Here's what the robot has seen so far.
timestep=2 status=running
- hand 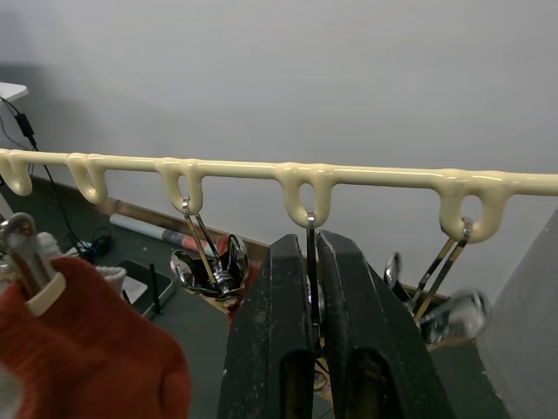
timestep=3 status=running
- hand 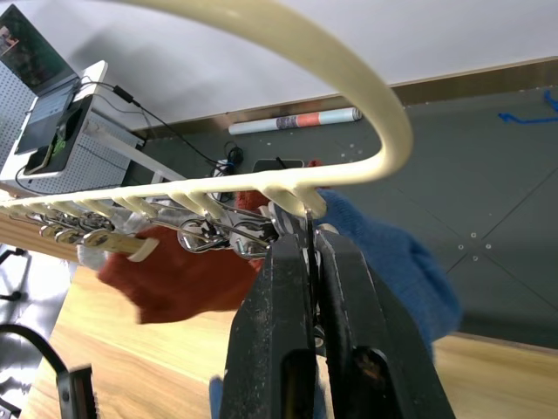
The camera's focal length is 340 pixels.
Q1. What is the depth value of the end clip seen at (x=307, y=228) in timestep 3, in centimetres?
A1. Roughly 9.2 cm from the viewpoint.

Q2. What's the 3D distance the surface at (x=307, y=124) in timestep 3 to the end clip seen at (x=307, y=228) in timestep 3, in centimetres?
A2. Around 125.1 cm.

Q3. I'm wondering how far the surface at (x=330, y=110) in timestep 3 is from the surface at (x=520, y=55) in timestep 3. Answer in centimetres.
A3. Just about 57.8 cm.

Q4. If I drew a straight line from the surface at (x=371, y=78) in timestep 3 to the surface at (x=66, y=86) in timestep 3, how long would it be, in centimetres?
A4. Close to 129.6 cm.

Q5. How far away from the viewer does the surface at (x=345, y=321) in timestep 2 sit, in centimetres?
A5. Maybe 6.5 cm.

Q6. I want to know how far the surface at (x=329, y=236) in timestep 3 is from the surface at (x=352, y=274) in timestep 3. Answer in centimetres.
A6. About 1.7 cm, straight-line.

